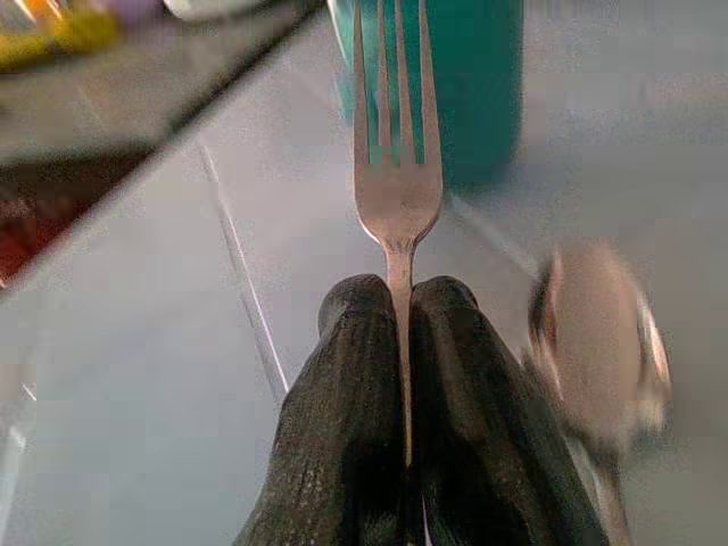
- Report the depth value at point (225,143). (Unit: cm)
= 33.1
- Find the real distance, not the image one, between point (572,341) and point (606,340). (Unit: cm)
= 0.9
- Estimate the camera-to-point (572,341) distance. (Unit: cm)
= 12.8
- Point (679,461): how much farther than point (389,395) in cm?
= 4.5
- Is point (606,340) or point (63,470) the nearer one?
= point (606,340)
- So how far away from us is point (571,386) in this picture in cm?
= 12.3
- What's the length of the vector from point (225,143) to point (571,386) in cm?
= 28.5
